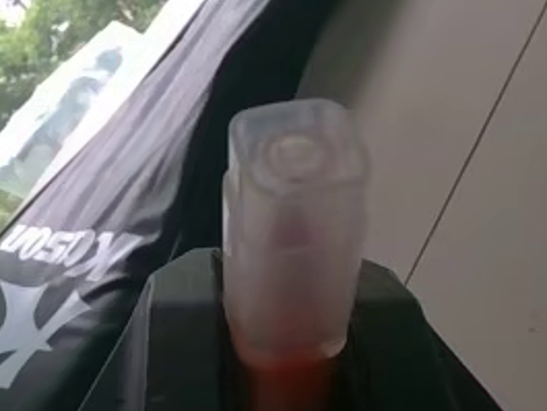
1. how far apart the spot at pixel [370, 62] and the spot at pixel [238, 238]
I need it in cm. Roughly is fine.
Approximately 40 centimeters.
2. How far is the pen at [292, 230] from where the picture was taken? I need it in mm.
It's 69 millimeters away.
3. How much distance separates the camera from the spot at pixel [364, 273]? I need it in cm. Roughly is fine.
About 8 centimeters from the camera.
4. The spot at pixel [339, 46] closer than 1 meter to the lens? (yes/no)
Yes.
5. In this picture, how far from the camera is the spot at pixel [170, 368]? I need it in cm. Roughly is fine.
Maybe 7 centimeters.
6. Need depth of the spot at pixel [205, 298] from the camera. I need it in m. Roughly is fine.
Somewhere near 0.08 meters.
